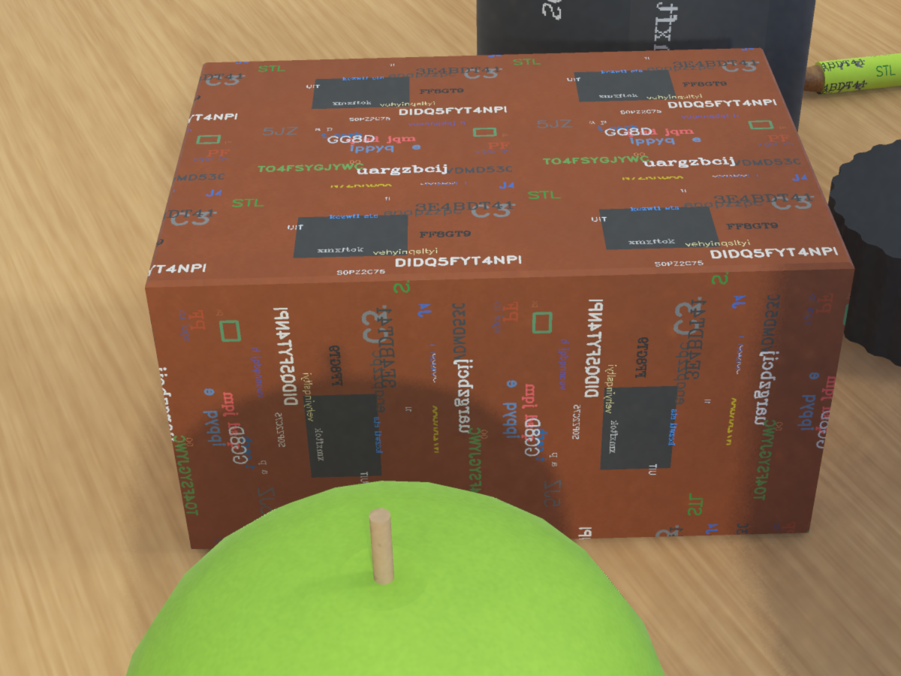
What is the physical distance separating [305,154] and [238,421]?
2.06 inches

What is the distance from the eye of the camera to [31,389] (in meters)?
0.320

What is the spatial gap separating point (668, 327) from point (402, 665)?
10.0 cm

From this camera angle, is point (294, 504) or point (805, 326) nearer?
point (294, 504)

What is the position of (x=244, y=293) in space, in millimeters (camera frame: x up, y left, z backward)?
(7, 34, -243)

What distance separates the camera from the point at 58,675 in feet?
0.840

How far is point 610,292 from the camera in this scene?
0.245 m

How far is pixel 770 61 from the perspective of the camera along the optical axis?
34.4 centimetres

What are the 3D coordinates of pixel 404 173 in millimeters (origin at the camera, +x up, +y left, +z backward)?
(30, 8, -269)

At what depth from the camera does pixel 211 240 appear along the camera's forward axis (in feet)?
0.827

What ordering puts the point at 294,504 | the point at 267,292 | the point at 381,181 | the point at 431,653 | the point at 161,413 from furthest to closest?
the point at 161,413, the point at 381,181, the point at 267,292, the point at 294,504, the point at 431,653

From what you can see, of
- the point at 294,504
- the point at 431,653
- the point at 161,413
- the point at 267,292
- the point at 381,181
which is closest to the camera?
the point at 431,653

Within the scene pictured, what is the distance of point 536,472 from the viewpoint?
0.269 meters

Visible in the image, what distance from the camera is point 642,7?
32.6cm

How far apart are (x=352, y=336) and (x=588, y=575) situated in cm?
7.6

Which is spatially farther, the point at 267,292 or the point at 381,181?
the point at 381,181

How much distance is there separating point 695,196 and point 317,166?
2.72 inches

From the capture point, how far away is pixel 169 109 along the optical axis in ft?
1.385

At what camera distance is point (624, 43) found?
332 mm

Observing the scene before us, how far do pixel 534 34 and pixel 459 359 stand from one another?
11.8 cm

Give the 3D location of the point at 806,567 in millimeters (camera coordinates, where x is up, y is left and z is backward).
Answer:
(-43, -66, -273)

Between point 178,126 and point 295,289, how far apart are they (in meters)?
0.185

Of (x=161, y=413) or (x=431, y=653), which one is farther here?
(x=161, y=413)
